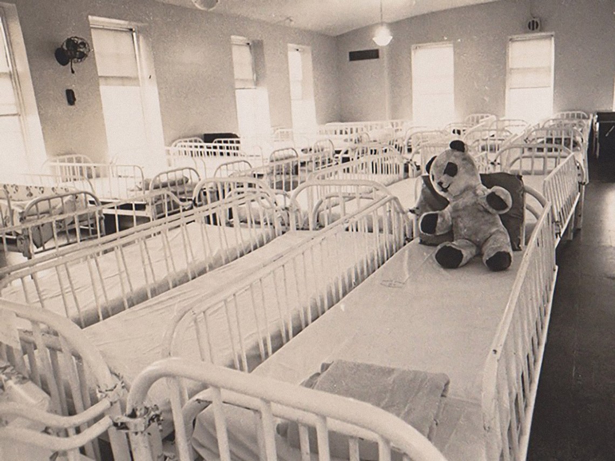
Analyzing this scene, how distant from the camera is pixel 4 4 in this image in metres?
5.10

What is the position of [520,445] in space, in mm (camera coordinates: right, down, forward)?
(638, 643, 1680)

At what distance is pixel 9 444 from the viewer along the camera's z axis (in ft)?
3.60

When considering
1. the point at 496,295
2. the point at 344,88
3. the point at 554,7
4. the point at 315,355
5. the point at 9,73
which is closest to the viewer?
the point at 315,355

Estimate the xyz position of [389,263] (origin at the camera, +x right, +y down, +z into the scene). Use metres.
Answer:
(0.41, 0.17, 2.83)

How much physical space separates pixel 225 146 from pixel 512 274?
496 centimetres

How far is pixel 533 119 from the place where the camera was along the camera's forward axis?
372 inches

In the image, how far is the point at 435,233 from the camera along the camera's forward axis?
114 inches

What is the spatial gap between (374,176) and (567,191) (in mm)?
1837

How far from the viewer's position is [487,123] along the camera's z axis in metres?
8.15

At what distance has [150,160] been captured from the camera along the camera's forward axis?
6562mm

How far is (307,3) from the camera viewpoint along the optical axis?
801cm

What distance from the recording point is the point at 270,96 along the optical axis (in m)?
8.71

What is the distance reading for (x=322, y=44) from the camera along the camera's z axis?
10.0 metres

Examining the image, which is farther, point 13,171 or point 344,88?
point 344,88

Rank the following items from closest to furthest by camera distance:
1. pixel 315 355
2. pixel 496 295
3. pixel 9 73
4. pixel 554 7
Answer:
pixel 315 355, pixel 496 295, pixel 9 73, pixel 554 7

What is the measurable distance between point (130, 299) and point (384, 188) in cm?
160

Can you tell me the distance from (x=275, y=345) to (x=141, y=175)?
3977 millimetres

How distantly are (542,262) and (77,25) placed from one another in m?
5.18

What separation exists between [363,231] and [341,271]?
1.43 ft

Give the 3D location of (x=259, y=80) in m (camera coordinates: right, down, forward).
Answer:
(-0.74, -2.31, 8.63)

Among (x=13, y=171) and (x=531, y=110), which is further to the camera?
(x=531, y=110)

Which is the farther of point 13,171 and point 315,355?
point 13,171
